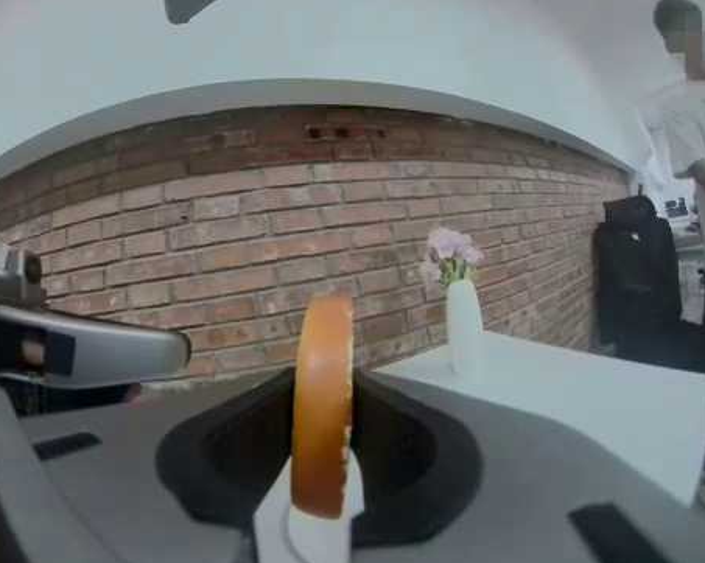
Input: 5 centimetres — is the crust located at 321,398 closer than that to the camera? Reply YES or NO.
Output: NO
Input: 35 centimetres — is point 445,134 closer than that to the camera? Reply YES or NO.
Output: NO
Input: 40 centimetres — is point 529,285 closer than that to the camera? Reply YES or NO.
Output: NO
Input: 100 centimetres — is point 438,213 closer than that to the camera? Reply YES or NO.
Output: YES
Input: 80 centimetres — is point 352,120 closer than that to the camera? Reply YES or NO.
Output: YES
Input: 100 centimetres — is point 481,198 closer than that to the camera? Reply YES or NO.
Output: YES
